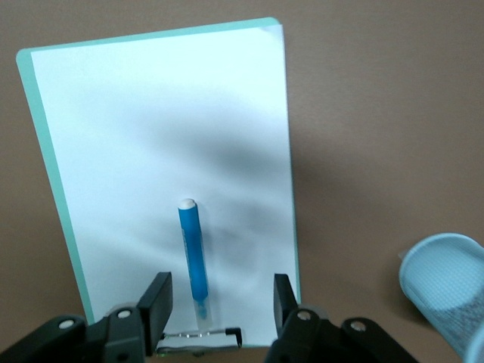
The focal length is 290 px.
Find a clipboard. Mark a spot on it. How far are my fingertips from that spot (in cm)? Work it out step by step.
Where the fingertips would meet: at (224, 289), depth ≈ 16.4 cm
Clipboard: at (113, 122), depth ≈ 25.5 cm
Ahead = object depth - fingertip depth = 25.5 - 16.4 = 9.1 cm
Right of the fingertips ≈ -10.3 cm
Down from the fingertips ≈ -11.3 cm
Distance = √(ahead² + right² + down²) = √(9.1² + (-10.3)² + (-11.3)²) = 17.8 cm
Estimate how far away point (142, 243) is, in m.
0.280
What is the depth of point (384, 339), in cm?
9.9
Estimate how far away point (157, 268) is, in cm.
28.6
